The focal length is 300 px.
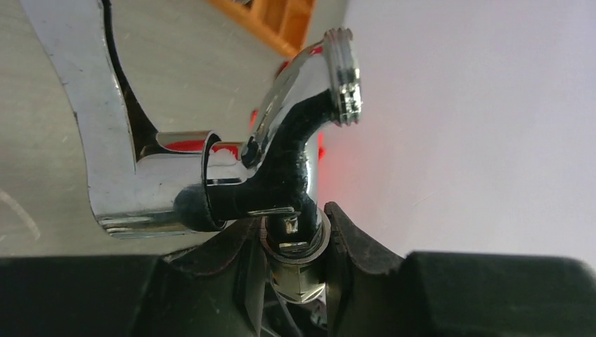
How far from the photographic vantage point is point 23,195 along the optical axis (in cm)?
30.7

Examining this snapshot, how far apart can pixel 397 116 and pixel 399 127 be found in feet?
0.093

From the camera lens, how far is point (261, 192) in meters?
0.092

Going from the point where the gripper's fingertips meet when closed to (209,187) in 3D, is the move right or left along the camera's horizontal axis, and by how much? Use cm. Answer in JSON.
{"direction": "left", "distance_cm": 2.4}

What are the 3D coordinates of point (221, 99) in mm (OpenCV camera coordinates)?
(-128, -121, 514)

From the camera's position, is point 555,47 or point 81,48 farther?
point 555,47

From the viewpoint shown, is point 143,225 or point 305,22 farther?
point 305,22

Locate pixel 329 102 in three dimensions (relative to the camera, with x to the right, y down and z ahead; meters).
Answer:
(0.008, -0.017, 0.078)

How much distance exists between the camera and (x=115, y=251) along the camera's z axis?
41.6 centimetres

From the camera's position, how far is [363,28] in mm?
829

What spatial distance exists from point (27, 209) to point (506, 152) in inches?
33.41

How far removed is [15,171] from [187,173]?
1.053ft

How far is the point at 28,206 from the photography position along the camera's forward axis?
0.313 m

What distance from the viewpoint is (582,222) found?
0.628 meters

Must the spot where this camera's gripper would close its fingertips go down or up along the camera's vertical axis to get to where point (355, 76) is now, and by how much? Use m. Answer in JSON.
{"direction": "up", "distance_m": 0.041}

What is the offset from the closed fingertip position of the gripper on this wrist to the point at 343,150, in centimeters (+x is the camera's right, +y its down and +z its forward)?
(13.1, -7.4, 70.7)

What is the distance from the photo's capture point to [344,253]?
83mm

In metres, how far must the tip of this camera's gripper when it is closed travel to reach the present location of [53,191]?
0.320

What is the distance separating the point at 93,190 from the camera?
3.67 inches

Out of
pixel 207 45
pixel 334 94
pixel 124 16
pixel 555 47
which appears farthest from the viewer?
pixel 555 47

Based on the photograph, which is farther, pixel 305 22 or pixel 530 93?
pixel 530 93

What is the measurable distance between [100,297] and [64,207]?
39.7cm

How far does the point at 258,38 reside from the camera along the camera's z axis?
21.69 inches

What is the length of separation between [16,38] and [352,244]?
1.162 ft

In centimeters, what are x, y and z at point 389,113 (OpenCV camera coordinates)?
(24.3, -15.1, 80.0)

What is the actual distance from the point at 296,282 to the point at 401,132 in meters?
0.737

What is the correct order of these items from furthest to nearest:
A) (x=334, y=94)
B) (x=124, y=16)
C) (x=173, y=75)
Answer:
(x=173, y=75) > (x=124, y=16) > (x=334, y=94)
